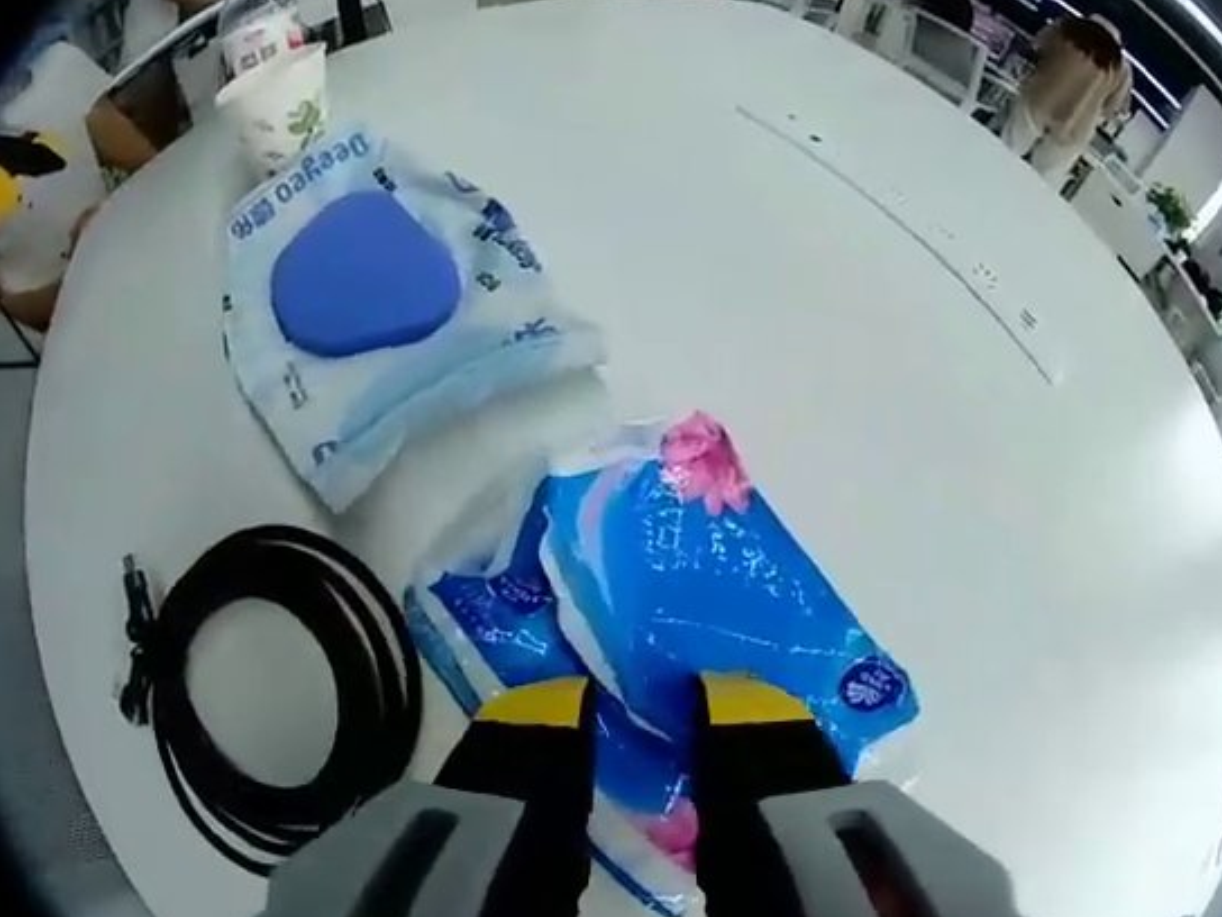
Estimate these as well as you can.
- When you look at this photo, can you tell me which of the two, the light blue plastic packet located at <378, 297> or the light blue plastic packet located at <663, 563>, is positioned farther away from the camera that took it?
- The light blue plastic packet located at <378, 297>
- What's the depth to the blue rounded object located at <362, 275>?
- About 156 millimeters
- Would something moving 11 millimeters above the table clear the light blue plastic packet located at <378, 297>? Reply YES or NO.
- NO
